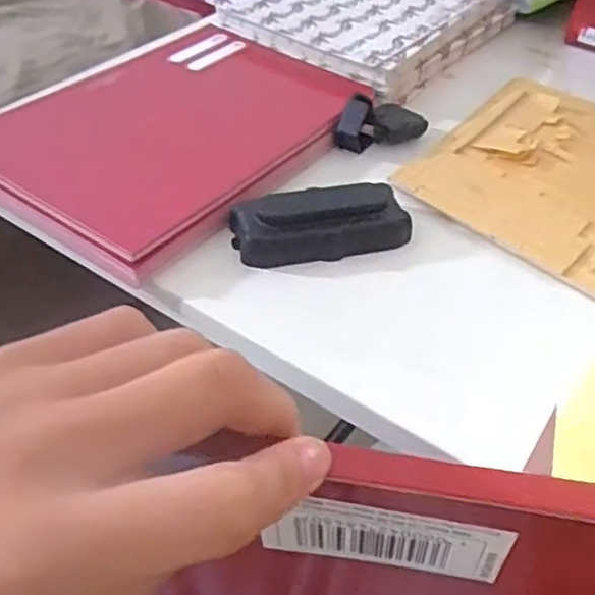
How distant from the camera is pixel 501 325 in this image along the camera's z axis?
38.7 centimetres

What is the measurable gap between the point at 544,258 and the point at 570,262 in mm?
16

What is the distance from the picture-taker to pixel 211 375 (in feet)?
0.495

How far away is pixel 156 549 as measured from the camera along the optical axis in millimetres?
127

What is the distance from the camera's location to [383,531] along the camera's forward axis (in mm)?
188

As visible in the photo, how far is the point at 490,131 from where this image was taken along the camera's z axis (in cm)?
51.5

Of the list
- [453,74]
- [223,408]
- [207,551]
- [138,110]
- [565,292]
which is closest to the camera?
[207,551]

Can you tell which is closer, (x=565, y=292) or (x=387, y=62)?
(x=565, y=292)

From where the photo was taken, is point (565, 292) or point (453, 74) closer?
point (565, 292)

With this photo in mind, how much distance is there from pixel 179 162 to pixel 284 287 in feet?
0.622

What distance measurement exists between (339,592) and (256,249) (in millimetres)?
201

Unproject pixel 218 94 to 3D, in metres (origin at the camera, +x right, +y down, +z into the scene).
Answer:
(-0.064, -0.166, 0.547)

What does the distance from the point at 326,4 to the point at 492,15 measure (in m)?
0.176

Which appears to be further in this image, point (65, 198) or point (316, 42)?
point (316, 42)

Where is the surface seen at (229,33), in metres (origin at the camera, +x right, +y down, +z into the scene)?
(-0.059, -0.231, 0.583)

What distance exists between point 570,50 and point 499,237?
0.346 metres

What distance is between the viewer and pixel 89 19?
2.892ft

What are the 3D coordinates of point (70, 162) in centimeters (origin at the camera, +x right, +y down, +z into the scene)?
(-16.4, -9.8, 49.4)

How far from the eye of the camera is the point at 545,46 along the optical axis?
0.656 m

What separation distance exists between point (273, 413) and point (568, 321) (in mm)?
276

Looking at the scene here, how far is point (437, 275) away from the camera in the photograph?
407 mm

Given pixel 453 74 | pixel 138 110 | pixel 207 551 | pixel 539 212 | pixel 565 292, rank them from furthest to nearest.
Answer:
pixel 453 74 > pixel 138 110 > pixel 539 212 > pixel 565 292 > pixel 207 551

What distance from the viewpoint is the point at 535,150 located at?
49.7cm
